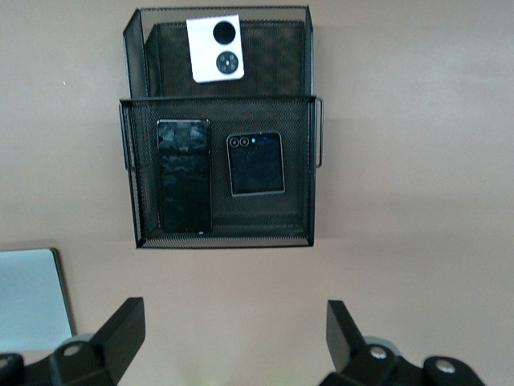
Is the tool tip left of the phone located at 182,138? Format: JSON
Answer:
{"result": false}
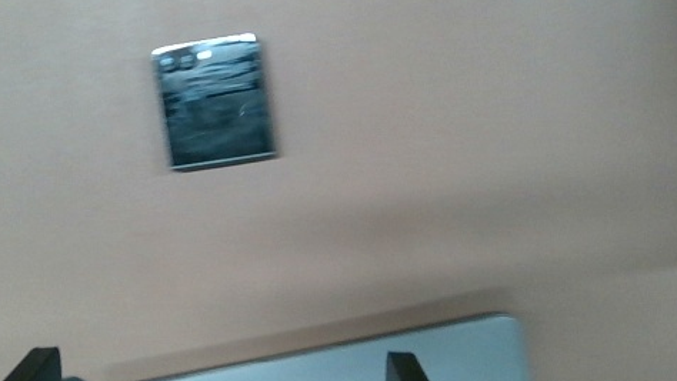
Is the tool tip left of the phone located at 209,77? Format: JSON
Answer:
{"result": false}
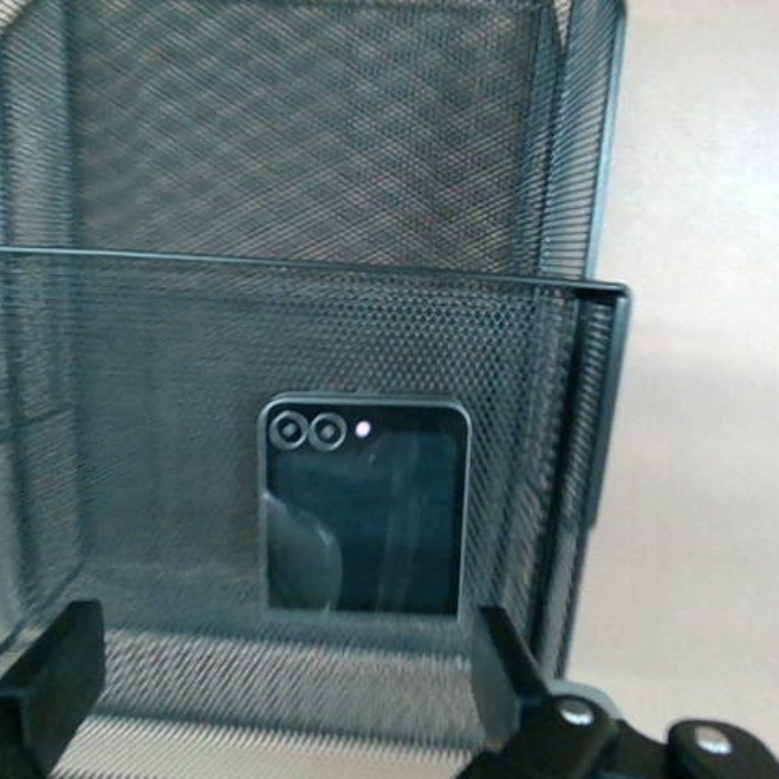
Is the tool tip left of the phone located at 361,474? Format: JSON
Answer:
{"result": true}
